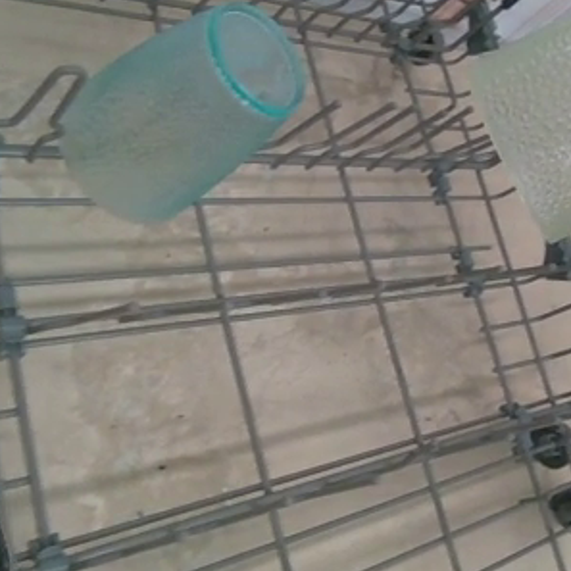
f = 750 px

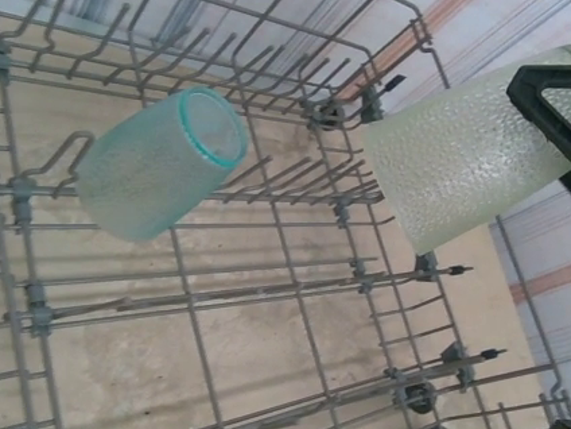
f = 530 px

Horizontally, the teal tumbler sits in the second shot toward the left.
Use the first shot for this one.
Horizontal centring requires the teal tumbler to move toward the right.
